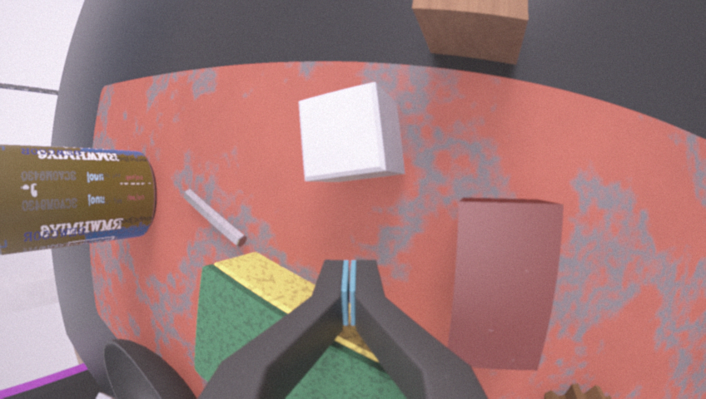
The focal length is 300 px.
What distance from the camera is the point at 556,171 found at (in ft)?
0.307

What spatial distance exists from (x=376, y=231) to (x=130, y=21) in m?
0.331

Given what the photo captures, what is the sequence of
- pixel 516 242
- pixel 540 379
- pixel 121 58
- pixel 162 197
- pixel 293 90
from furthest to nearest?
1. pixel 121 58
2. pixel 162 197
3. pixel 293 90
4. pixel 540 379
5. pixel 516 242

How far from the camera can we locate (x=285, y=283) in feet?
0.411

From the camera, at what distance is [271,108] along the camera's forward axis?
0.141 m

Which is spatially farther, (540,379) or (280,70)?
(280,70)

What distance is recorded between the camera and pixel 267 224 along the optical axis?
14.4 cm

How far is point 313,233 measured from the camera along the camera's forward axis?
134 mm

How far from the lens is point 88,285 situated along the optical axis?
10.95 inches

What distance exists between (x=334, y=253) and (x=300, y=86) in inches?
3.10

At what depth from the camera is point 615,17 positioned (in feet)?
0.251

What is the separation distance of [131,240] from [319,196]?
0.622 feet

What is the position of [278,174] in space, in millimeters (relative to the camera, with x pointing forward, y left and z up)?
(140, 35, 12)

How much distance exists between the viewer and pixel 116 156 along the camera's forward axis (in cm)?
15.9

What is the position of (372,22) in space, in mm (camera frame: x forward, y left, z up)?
(120, -9, 80)

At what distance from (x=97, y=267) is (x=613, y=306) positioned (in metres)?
0.429

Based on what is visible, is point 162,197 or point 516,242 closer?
point 516,242
